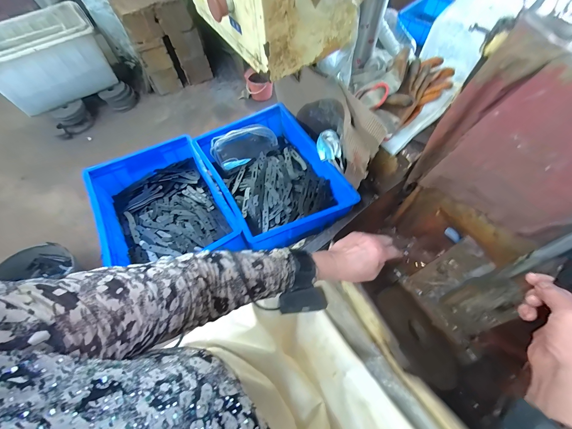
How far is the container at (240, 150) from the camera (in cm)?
79.9
